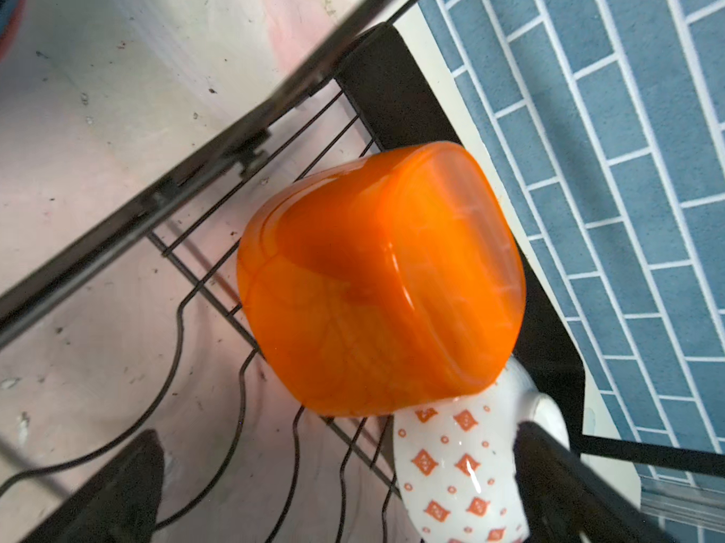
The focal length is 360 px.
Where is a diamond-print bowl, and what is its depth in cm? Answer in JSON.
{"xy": [454, 438], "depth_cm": 18.0}
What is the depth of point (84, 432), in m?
0.133
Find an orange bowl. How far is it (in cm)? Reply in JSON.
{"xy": [380, 267], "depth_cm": 11.3}
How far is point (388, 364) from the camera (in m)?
0.127
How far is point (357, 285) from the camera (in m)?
0.120
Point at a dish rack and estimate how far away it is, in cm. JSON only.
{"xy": [383, 79], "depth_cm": 21.2}
